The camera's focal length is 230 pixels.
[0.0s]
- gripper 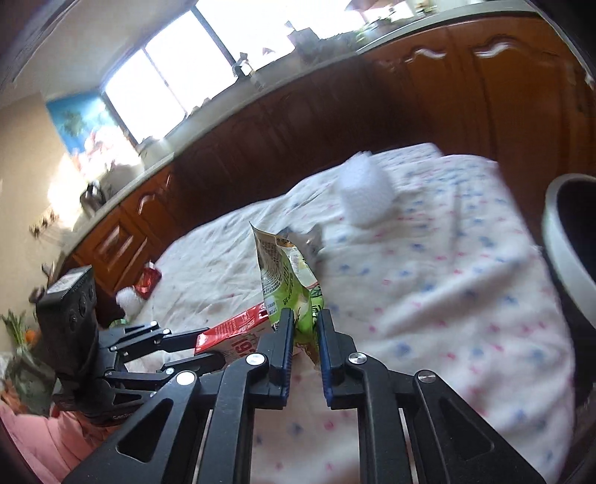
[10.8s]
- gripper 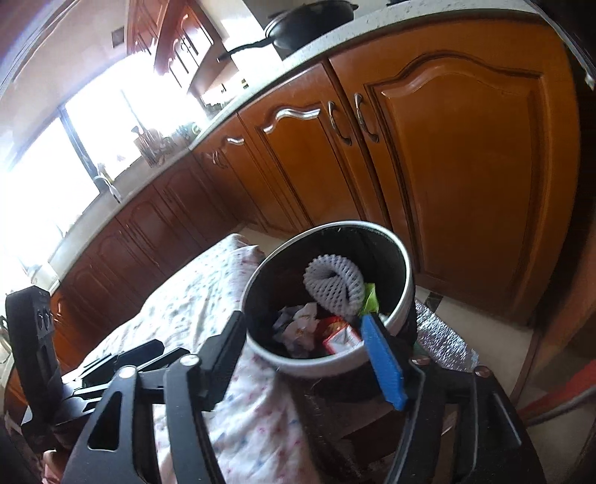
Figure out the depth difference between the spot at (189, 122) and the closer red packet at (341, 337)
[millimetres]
1320 mm.
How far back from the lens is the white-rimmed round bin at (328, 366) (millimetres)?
171 mm.
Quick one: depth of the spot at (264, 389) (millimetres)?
204 mm.
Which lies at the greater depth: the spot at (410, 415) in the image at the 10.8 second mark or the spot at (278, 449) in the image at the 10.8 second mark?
The spot at (278, 449) in the image at the 10.8 second mark.
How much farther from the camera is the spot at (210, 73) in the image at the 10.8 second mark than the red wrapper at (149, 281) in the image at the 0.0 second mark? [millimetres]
714 mm.
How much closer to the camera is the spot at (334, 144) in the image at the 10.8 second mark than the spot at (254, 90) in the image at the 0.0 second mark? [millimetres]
1003 mm.
